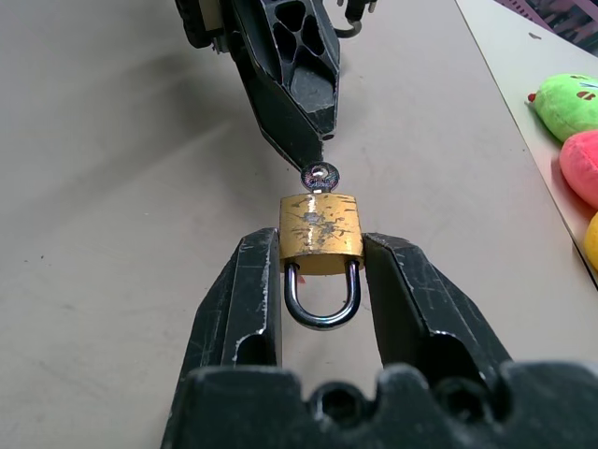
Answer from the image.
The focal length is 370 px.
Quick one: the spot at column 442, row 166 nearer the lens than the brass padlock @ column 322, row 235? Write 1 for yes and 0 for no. 0
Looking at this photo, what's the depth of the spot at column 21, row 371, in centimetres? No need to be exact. 10 cm.
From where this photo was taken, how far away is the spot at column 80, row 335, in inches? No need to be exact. 4 in.
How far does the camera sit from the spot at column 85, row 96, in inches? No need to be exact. Roughly 6 in.
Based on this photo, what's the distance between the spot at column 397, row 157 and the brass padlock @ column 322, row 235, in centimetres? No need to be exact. Straight line: 16 cm.
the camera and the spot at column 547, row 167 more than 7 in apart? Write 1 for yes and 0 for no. 1
